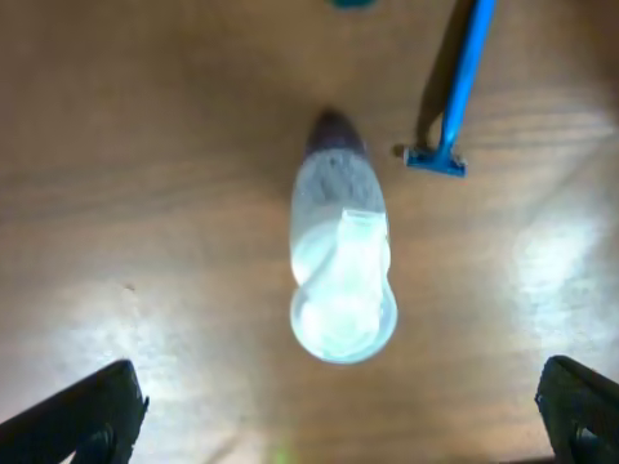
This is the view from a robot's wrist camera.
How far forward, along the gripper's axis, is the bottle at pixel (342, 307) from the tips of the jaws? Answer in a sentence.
The along-axis distance from the fingertips to the bottle at pixel (342, 307) works out to 1.6 in.

